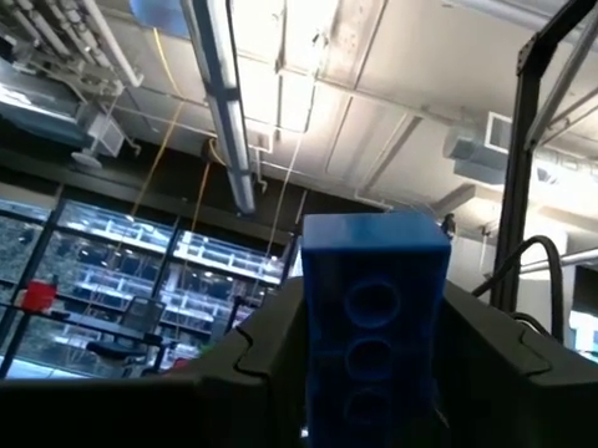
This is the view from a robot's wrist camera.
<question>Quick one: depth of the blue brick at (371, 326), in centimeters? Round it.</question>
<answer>Approximately 9 cm.</answer>
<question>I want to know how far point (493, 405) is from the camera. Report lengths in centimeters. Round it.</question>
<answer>About 6 cm from the camera.</answer>
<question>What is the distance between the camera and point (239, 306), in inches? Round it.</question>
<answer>Roughly 185 in from the viewpoint.</answer>
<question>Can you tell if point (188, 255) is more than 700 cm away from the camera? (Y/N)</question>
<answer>N.</answer>
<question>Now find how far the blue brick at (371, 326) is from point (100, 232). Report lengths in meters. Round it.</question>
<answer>The distance is about 5.39 m.</answer>
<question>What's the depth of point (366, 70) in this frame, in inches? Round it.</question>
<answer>The depth is 113 in.</answer>
